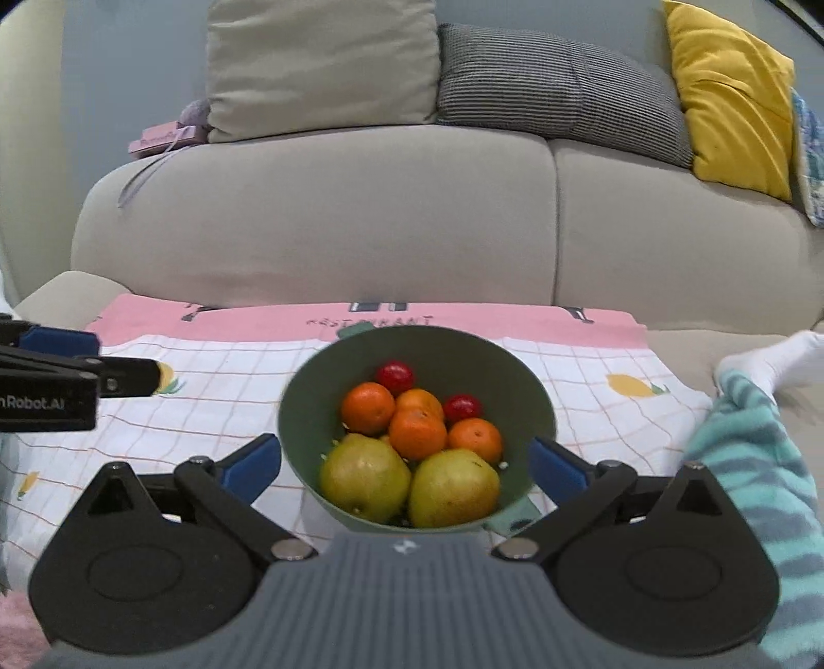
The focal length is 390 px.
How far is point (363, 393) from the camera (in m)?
0.321
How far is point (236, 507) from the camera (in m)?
0.067
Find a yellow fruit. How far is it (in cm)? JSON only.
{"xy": [456, 489], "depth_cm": 24.3}
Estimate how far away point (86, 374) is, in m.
0.114
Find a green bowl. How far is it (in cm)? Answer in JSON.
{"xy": [450, 363], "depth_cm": 35.1}
